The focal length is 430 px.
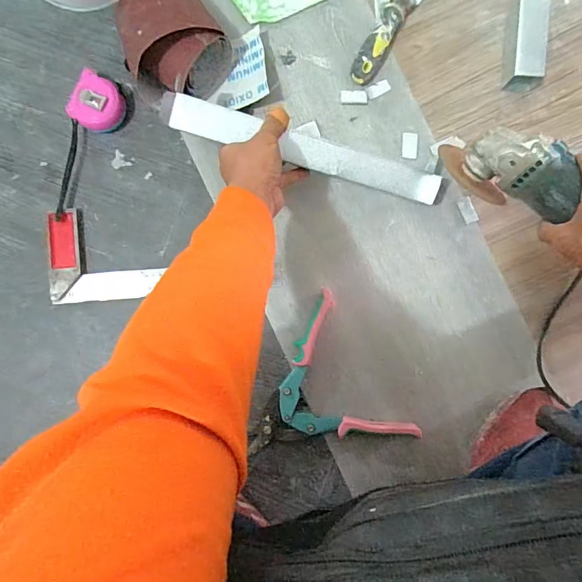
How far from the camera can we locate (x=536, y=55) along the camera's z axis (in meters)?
0.53

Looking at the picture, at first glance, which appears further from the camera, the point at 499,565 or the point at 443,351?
the point at 443,351

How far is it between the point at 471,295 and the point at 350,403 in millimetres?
214

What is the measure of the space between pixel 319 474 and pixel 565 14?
690 mm

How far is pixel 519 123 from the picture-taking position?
56.5 cm

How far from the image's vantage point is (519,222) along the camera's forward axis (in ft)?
1.83

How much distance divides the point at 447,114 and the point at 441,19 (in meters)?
0.13

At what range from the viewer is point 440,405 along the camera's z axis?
1.830ft

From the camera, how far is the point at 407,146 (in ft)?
1.87

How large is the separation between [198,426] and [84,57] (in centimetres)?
56.3

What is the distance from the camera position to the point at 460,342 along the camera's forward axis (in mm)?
562

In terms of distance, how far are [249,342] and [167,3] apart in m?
0.44

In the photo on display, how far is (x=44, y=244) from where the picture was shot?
55.9 centimetres

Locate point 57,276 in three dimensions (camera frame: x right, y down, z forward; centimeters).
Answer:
(-30.1, -1.9, 55.2)

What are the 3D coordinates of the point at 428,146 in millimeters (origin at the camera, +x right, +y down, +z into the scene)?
(182, -191, 568)

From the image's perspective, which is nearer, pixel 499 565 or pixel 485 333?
pixel 499 565

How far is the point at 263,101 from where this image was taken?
22.14 inches

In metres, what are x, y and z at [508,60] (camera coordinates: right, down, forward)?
(0.287, -0.304, 0.566)

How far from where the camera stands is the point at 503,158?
0.47 metres

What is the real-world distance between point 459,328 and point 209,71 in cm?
46.1

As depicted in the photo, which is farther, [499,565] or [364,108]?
[364,108]
